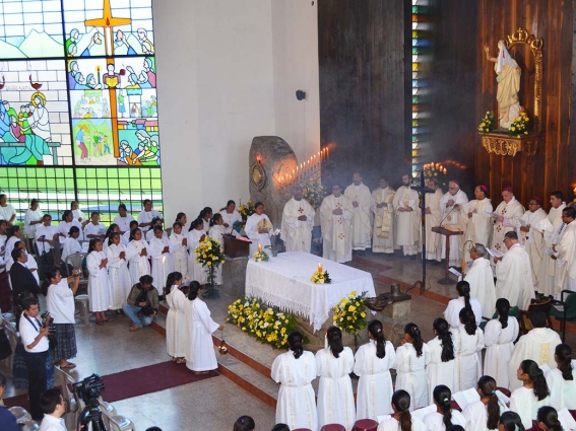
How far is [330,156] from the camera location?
1692 cm

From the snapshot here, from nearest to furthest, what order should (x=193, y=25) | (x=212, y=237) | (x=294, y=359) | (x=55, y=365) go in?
(x=294, y=359) → (x=55, y=365) → (x=212, y=237) → (x=193, y=25)

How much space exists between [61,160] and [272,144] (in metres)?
5.08

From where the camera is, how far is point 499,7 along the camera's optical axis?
1417 cm

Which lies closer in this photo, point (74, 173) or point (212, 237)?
point (212, 237)

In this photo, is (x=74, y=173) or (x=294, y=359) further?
(x=74, y=173)

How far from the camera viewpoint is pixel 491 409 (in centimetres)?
768

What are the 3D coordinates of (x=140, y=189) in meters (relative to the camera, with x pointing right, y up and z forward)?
(-3.33, 0.60, 18.67)

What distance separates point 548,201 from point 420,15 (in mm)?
5153

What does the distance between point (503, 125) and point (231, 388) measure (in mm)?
6637

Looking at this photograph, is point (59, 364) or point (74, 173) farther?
point (74, 173)

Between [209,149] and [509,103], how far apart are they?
22.9 ft

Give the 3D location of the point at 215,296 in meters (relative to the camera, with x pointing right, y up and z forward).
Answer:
(-1.25, -1.40, 14.24)

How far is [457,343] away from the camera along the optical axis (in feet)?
31.4

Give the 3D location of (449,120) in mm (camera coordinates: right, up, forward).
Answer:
(3245, 1918, 16478)

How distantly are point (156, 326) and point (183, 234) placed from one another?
2185 mm

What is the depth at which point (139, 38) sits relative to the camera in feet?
59.7

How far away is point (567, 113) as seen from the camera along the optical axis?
13128 millimetres

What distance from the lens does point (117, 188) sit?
61.5 feet

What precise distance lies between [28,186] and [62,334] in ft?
26.4

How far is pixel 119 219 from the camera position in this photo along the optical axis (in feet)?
55.1

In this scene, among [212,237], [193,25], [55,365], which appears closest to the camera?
[55,365]

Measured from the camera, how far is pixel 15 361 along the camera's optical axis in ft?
35.9
